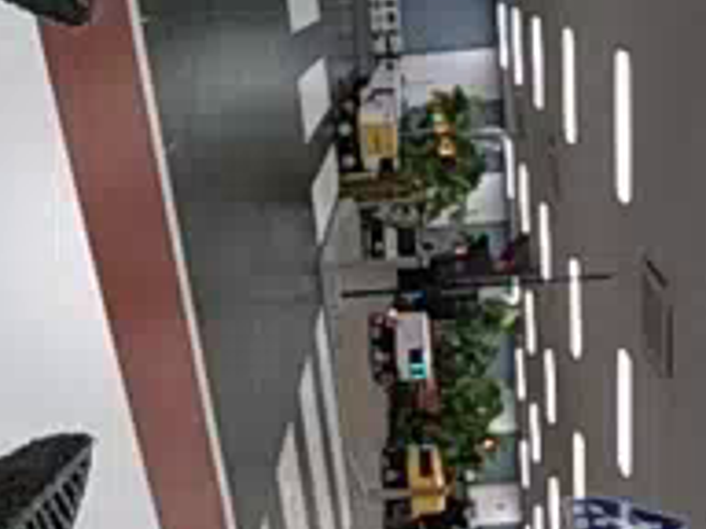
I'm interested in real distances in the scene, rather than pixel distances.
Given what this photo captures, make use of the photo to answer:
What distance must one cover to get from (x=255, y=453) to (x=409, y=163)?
4422 millimetres

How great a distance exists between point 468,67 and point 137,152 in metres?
5.872

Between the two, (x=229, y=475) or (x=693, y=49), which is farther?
(x=693, y=49)

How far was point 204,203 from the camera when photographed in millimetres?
3649

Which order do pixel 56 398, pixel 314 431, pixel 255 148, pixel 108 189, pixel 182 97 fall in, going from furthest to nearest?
1. pixel 314 431
2. pixel 255 148
3. pixel 182 97
4. pixel 108 189
5. pixel 56 398

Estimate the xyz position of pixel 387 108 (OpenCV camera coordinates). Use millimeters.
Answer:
(362, -1570, 7930)

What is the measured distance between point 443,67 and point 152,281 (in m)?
5.798

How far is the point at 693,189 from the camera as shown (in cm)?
492.1

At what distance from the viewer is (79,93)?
253.4 centimetres

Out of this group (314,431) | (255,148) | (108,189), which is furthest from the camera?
(314,431)

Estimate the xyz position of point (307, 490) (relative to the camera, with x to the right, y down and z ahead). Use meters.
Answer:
(-0.290, 1.483, 5.340)

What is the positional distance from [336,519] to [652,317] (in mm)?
2890

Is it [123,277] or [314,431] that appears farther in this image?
[314,431]

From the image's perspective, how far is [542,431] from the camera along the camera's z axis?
8.218 m

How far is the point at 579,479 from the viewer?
7910 mm

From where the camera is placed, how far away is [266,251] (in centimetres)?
479.2

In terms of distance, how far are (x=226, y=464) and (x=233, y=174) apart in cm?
146.4

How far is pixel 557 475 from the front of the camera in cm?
816.4

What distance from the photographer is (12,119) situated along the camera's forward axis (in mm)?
496

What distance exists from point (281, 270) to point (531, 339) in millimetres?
4114

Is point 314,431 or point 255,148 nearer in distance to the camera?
point 255,148

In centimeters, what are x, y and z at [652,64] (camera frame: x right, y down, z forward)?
(219.2, -146.5, 560.6)

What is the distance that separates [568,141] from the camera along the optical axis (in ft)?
25.861
